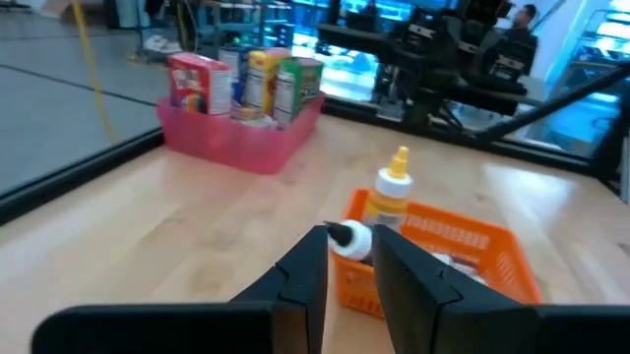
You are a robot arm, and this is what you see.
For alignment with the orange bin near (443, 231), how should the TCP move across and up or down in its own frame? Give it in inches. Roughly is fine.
To line the gripper up with the orange bin near (443, 231) in its own frame, it should move 4in right and 4in down.
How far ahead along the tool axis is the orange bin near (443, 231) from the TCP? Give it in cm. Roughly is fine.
The approach depth from the fingertips to the orange bin near (443, 231) is about 18cm.
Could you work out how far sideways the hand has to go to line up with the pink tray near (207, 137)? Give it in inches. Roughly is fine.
Measured left/right from the fingertips, the pink tray near (207, 137) sits 6in left.
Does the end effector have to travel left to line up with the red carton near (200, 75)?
yes
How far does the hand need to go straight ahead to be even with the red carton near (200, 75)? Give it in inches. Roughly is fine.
The red carton near (200, 75) lies ahead of the gripper tips, along the gripper axis, by 13in.
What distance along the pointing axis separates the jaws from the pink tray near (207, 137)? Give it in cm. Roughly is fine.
Ignoring sideways offset, the pink tray near (207, 137) is ahead of the fingertips along the approach axis by 31cm.
